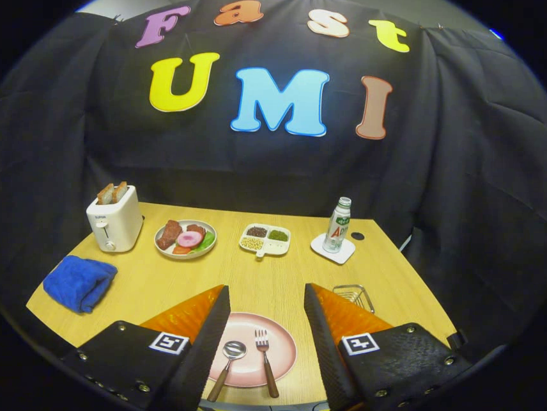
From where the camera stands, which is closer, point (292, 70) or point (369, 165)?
point (292, 70)

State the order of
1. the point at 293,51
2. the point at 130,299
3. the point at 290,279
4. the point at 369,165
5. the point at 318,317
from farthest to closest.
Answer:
the point at 369,165, the point at 293,51, the point at 290,279, the point at 130,299, the point at 318,317

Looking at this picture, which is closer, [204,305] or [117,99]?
[204,305]

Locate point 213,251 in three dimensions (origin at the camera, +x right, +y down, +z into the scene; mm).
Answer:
(-166, 148, 553)

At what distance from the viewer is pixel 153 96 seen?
1.980ft

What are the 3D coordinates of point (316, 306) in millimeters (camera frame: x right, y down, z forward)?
(26, 70, 111)

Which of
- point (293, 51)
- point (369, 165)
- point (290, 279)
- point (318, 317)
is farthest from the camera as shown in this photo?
point (369, 165)

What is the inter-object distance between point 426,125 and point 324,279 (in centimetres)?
85.8

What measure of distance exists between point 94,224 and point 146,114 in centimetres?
51.8

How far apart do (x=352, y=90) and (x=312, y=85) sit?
158 mm

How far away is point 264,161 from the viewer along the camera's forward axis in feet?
2.517

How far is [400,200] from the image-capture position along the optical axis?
0.855 m

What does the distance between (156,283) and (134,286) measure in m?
0.056

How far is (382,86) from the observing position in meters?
0.632

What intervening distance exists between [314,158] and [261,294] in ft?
1.916

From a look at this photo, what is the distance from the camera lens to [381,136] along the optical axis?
2.407ft

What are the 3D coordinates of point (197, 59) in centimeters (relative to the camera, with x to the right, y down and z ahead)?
(-27.6, -61.5, 54.8)

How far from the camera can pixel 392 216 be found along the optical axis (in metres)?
0.894

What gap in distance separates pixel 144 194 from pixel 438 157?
4.437 ft

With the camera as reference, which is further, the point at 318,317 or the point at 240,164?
the point at 240,164

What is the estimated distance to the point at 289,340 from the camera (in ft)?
0.995

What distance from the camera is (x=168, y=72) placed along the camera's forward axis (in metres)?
0.560

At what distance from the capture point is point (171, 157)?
72.6 centimetres
